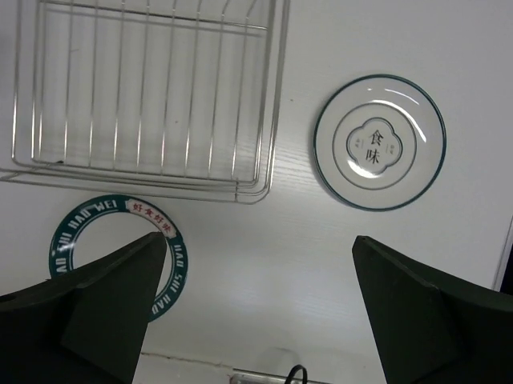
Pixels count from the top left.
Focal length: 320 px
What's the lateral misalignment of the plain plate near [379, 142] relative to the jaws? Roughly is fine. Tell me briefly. 0.17 m to the right or so.
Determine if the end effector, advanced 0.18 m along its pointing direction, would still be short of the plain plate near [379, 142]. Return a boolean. True
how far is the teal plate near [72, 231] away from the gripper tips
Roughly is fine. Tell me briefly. Looks like 0.36 m.
